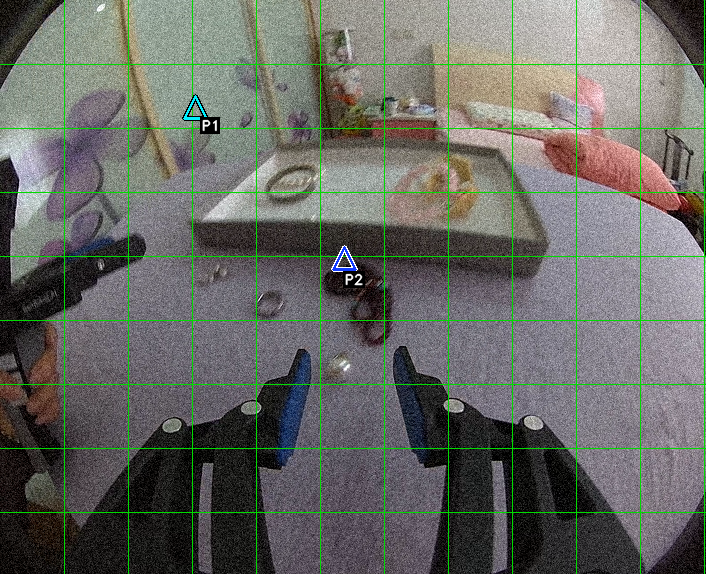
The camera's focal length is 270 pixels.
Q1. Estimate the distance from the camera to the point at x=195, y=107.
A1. Estimated at 77.9 centimeters.

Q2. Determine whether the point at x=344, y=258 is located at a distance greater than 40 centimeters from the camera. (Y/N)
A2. N

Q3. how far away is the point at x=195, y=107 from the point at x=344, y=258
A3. Best guess: 108.6 centimeters.

